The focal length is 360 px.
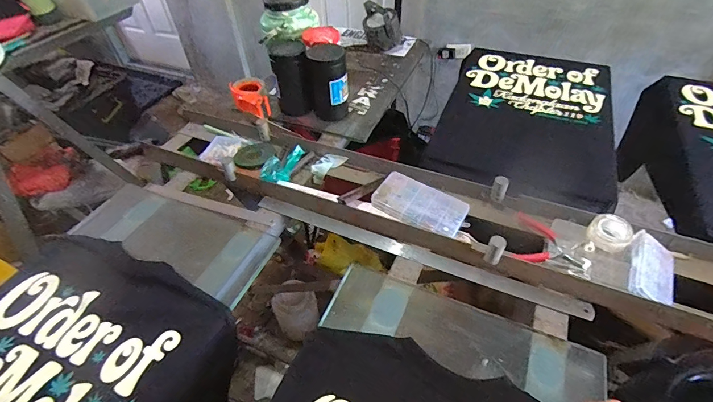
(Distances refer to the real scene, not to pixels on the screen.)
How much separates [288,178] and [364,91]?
43.0 cm

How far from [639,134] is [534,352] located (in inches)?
35.81

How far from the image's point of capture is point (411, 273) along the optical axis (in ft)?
2.115

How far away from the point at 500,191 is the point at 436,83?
1.524 m

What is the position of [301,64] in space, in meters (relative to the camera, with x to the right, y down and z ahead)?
(-0.138, -0.343, 0.911)

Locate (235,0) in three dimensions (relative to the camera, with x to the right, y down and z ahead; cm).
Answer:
(-83.4, -138.4, 250.9)

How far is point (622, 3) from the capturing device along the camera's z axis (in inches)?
61.36

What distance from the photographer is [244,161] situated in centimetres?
87.1

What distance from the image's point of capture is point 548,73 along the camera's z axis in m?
1.114

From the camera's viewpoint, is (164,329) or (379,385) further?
(164,329)

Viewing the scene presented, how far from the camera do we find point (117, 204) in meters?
0.784

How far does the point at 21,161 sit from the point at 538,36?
2.706 m

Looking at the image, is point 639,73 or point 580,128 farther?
point 639,73

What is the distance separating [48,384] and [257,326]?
98.0cm

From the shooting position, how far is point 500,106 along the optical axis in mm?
1001

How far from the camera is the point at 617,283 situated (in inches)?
23.53

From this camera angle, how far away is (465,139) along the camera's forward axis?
89.0 centimetres

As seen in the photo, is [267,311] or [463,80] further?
[267,311]

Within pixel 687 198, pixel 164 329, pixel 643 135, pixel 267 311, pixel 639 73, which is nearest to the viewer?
pixel 164 329

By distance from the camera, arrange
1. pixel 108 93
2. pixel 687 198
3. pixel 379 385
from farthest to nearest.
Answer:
pixel 108 93 > pixel 687 198 > pixel 379 385

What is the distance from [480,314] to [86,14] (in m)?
2.066

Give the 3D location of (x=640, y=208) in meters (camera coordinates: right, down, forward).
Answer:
(1.534, 0.041, 1.963)

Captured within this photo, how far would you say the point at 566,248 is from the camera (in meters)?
0.615
